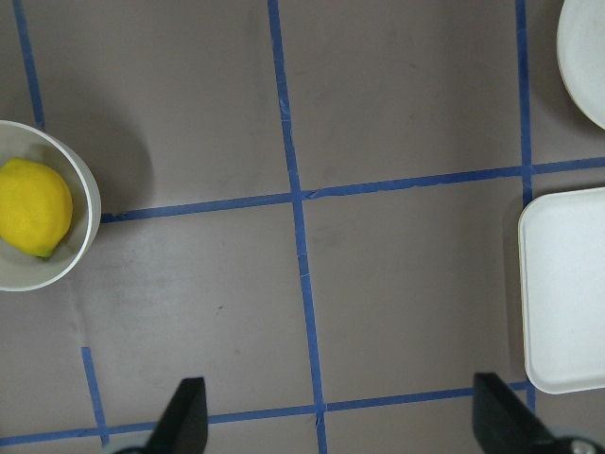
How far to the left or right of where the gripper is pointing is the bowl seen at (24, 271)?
It's 0.283 meters left.
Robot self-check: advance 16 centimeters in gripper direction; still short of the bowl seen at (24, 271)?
Yes
